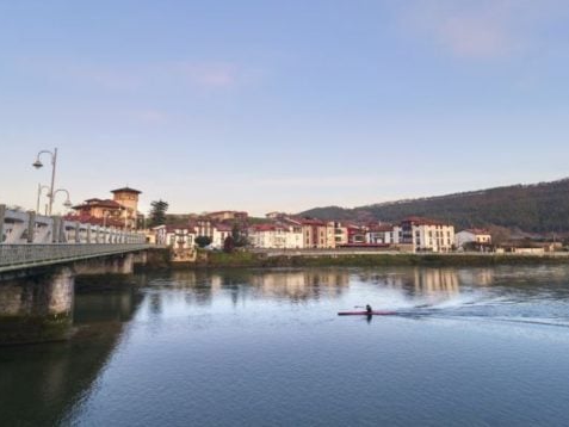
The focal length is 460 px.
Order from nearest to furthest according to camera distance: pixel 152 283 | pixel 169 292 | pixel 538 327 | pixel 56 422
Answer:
pixel 56 422 → pixel 538 327 → pixel 169 292 → pixel 152 283

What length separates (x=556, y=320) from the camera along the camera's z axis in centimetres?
3647

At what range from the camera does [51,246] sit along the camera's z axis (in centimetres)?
2617

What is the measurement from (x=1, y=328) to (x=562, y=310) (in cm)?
4285

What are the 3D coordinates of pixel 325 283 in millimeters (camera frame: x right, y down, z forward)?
(5988, 10443, 68814)

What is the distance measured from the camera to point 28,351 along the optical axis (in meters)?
24.8

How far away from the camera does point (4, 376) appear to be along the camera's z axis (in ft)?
68.4

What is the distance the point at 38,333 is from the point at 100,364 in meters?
5.61

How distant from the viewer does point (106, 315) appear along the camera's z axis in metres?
38.6

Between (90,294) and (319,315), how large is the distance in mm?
29427

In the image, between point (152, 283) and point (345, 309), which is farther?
point (152, 283)

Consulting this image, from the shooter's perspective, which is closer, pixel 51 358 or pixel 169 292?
pixel 51 358

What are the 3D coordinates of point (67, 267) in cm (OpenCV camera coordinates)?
(-1433, 358, 2942)

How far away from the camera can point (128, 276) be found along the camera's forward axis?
65.1 metres

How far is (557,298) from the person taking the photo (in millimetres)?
47953

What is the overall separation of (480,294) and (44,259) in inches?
1809

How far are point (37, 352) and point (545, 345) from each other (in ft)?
98.5

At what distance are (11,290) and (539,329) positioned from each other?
34.7 m

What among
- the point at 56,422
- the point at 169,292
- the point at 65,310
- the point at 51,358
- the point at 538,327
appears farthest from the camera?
the point at 169,292

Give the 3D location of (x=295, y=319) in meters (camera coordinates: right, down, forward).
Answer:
(0.85, 8.78, 38.14)

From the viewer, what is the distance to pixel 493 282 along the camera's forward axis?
67.5 meters

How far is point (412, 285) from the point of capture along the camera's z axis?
65.1m

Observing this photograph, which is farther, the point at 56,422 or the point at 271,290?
the point at 271,290
